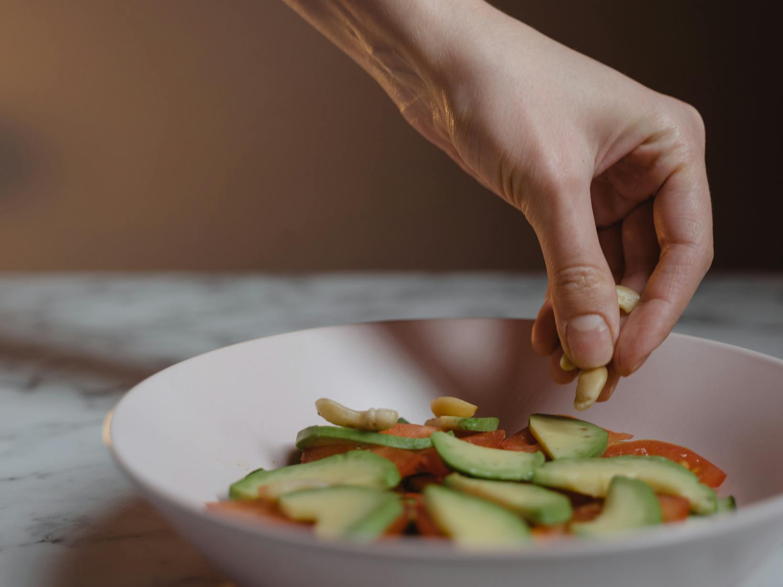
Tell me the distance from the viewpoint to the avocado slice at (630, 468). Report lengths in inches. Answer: 16.7 in.
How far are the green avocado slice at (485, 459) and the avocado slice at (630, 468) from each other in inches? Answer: 1.9 in.
